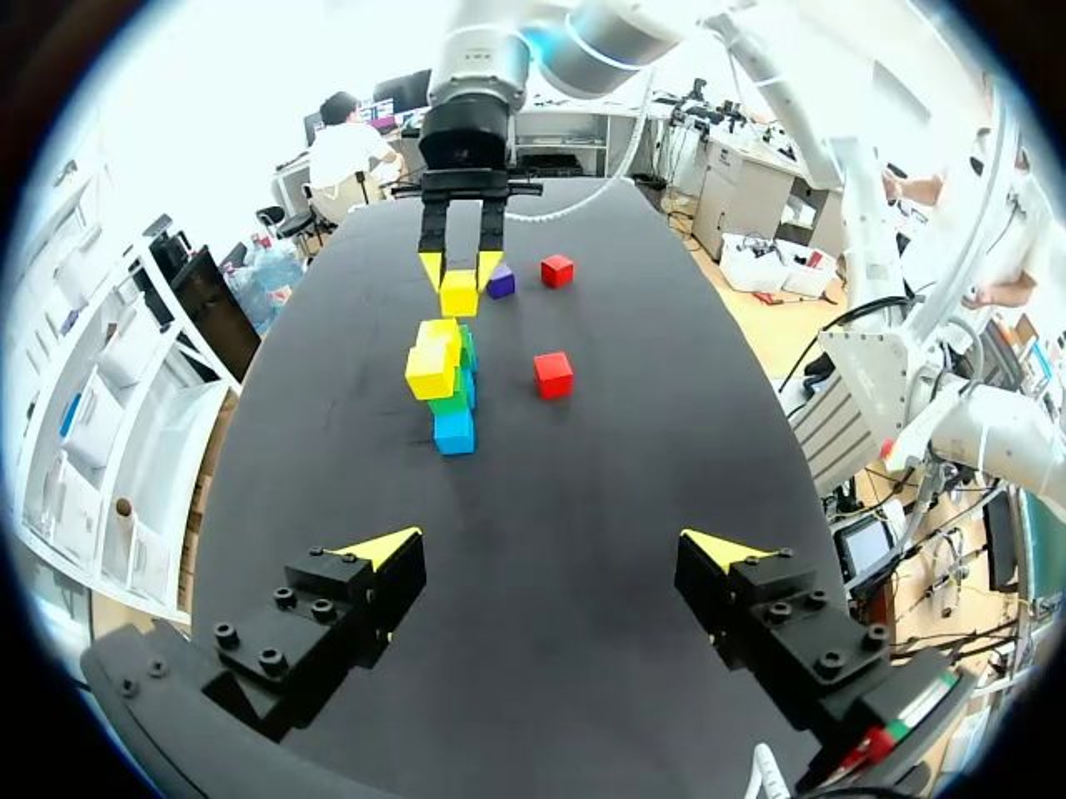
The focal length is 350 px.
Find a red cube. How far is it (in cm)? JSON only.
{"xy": [553, 370], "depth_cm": 32.6}
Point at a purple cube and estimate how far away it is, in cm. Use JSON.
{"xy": [502, 283], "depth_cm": 41.8}
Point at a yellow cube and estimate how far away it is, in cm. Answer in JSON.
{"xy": [460, 283], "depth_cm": 28.0}
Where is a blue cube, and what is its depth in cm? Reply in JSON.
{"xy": [453, 428], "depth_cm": 28.7}
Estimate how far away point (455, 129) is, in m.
0.18
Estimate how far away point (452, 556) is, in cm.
25.8
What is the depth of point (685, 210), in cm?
221.4
